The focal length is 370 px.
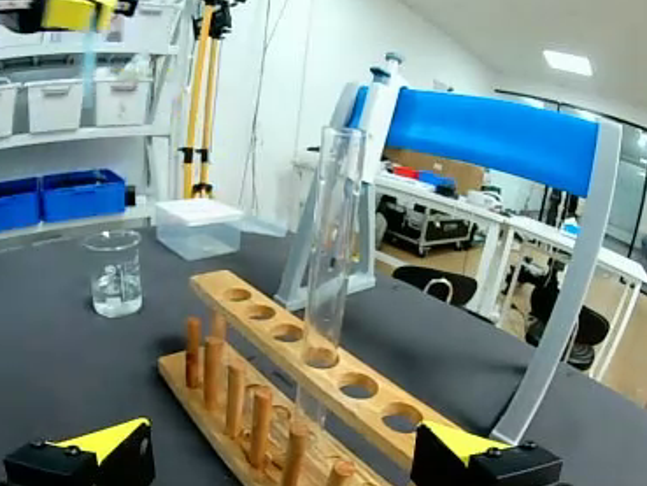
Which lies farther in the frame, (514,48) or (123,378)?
(514,48)

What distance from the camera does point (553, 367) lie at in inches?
9.09

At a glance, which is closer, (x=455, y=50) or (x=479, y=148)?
(x=479, y=148)

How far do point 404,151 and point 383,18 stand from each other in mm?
1423

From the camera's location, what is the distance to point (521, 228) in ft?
5.16

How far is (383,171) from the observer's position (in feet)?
7.61

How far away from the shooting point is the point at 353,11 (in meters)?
2.94

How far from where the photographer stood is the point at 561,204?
8.635 feet

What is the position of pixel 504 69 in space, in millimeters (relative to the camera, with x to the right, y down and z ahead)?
(2864, -2804, 4881)

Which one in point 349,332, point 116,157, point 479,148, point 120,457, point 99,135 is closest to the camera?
point 120,457

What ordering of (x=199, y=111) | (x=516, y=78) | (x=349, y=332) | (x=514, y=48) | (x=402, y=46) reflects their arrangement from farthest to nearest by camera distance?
(x=516, y=78), (x=514, y=48), (x=402, y=46), (x=199, y=111), (x=349, y=332)

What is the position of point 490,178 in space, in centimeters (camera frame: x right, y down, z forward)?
(274.7, -113.3, 562.9)

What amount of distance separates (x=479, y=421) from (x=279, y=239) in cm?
48.5

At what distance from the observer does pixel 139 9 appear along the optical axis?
4.502 feet

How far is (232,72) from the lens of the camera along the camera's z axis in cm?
236.5

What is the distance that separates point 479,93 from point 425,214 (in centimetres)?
302.5

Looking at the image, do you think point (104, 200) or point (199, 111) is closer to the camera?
point (104, 200)

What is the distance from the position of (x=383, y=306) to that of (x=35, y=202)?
1572mm

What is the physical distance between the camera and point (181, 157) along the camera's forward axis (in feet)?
5.78

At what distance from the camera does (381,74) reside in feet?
1.10

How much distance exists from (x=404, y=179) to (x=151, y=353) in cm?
199.5

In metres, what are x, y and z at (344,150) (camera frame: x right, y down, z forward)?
(0.010, -0.041, 0.158)

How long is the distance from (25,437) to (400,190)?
2.00 m
